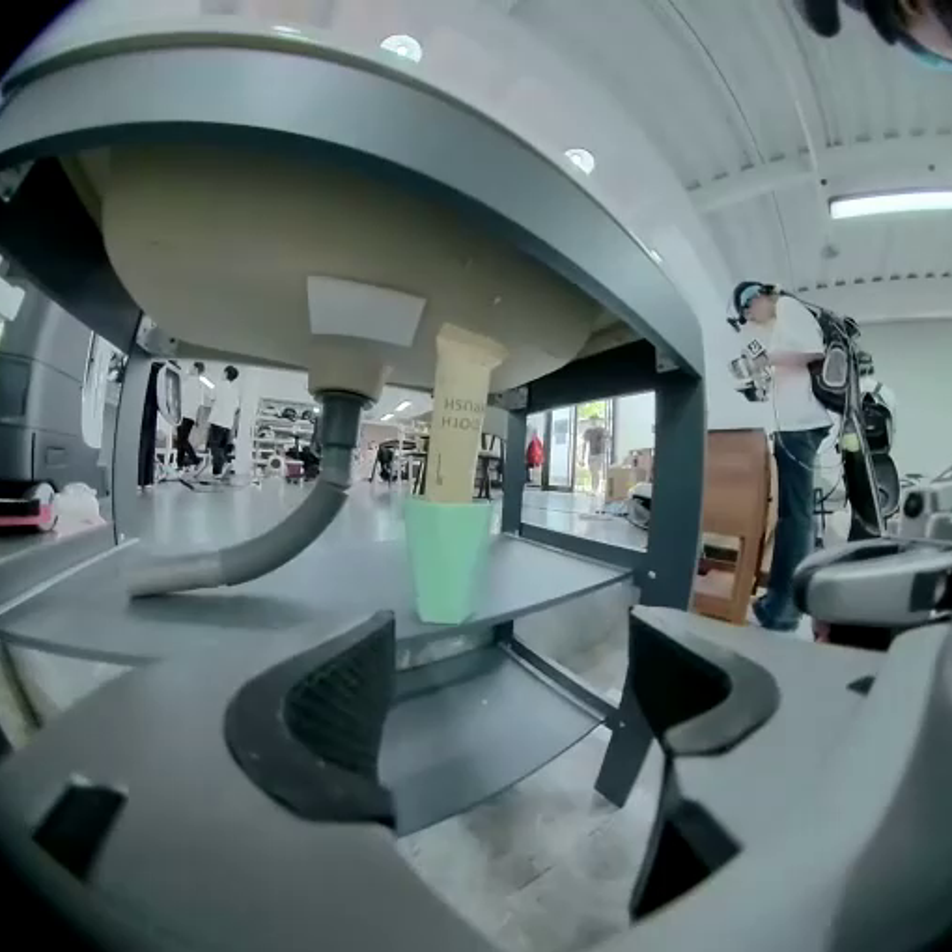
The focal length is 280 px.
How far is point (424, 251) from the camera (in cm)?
14.3
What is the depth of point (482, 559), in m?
0.21
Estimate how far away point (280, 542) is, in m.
0.20
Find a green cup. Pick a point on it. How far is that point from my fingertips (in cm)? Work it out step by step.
Where the fingertips would meet: at (535, 605), depth ~ 11.0 cm
Green cup: at (448, 557), depth ~ 18.8 cm
Ahead = object depth - fingertip depth = 18.8 - 11.0 = 7.8 cm
Right of the fingertips ~ -5.4 cm
Down from the fingertips ~ 0.3 cm
Straight-line distance = sqrt(ahead**2 + right**2 + down**2) = sqrt(7.8**2 + (-5.4)**2 + 0.3**2) = 9.5 cm
